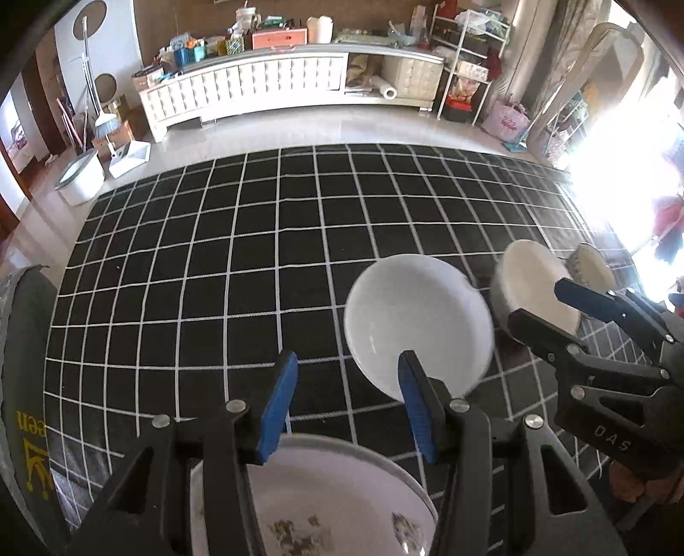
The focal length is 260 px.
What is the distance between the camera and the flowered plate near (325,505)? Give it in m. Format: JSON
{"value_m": 0.135}
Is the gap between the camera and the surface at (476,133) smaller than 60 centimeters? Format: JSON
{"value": false}
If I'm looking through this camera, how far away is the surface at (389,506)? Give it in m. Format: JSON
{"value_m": 0.132}
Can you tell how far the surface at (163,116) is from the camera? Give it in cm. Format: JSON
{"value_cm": 94.8}
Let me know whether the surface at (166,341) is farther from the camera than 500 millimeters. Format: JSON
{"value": false}
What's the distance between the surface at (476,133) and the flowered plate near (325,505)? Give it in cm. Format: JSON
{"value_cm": 184.6}
